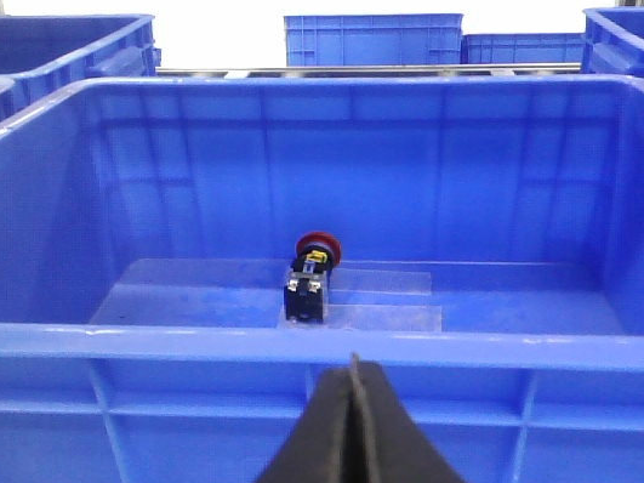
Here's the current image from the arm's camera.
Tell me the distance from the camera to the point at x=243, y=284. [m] That's 0.503 m.
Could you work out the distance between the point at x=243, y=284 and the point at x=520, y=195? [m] About 0.240 m.
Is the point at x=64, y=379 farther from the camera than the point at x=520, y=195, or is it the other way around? The point at x=520, y=195 is the farther one.
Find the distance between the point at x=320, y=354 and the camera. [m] Somewhere near 0.182 m.
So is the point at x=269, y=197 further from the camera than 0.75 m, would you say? no
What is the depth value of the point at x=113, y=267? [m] Close to 0.507 m.
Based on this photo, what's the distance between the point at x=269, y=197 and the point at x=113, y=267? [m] Looks like 0.143 m.
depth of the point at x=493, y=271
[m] I'd say 0.505 m.
